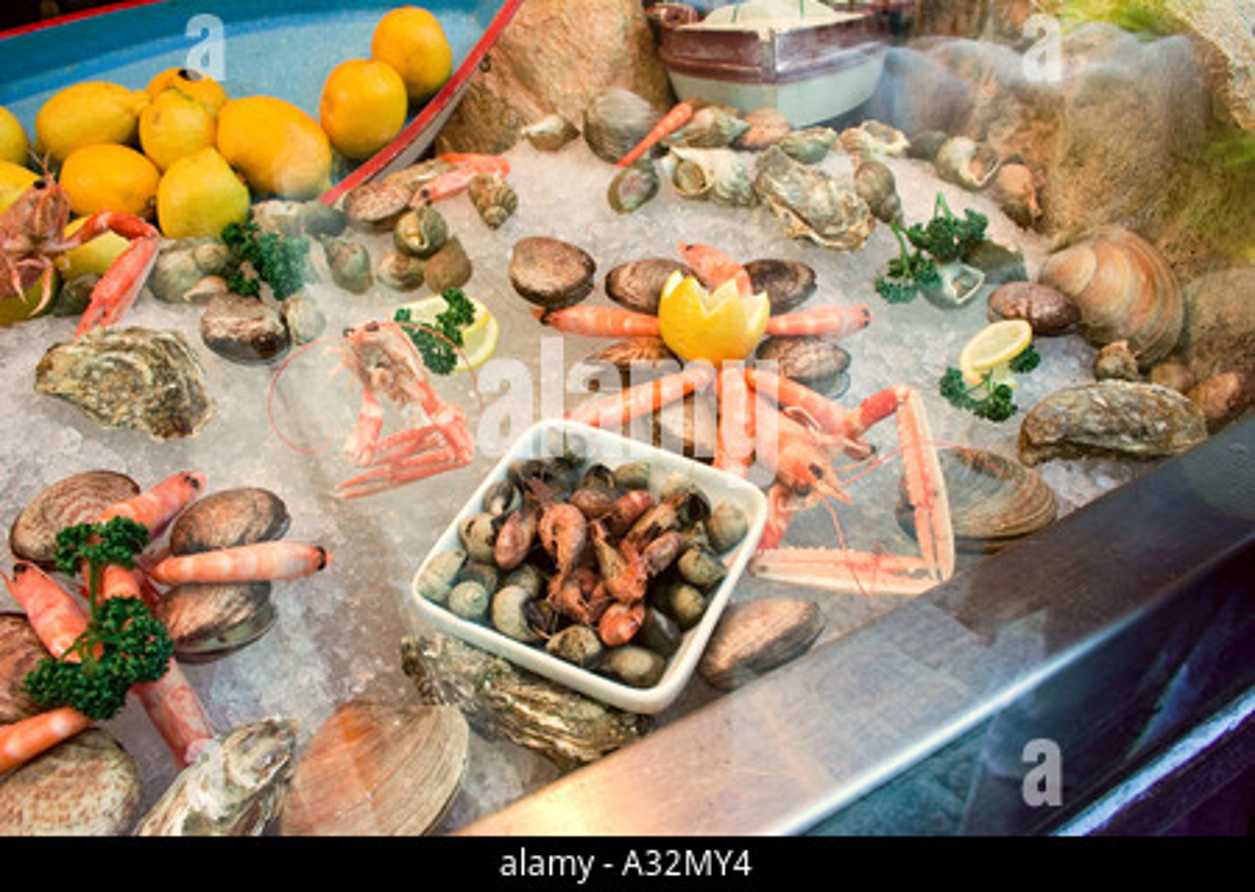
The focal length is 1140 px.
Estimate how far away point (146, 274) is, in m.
0.677
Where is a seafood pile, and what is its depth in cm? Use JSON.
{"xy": [589, 561], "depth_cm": 51.5}
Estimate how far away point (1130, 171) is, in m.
0.667
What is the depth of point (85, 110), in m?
0.694
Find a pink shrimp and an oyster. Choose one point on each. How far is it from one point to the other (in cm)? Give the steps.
Pink shrimp: at (244, 564), depth ≈ 52.2 cm
Oyster: at (517, 703), depth ≈ 47.6 cm
Difference in the image plane ≈ 14.0 cm
Depth difference = 52.2 − 47.6 = 4.6 cm
Distance = √(difference in the image plane² + depth difference²) = √(14.0² + 4.6²) = 14.7 cm
